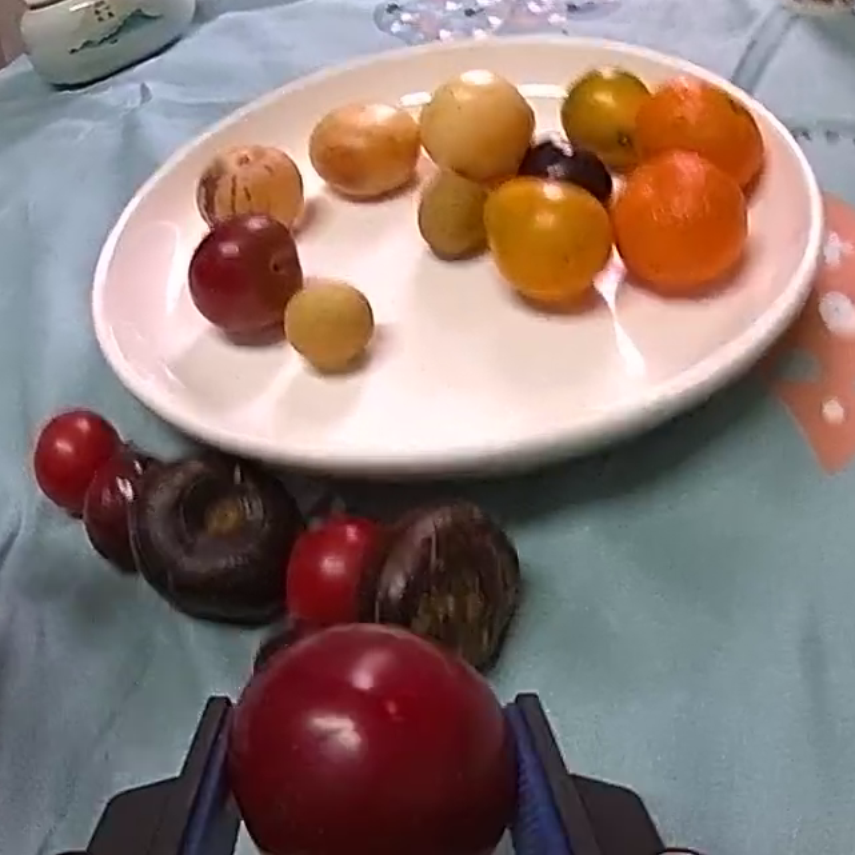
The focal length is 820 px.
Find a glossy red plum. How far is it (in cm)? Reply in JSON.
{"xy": [371, 766], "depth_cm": 9.2}
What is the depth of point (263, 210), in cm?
29.0
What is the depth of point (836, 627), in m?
0.176
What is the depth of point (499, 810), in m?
0.099
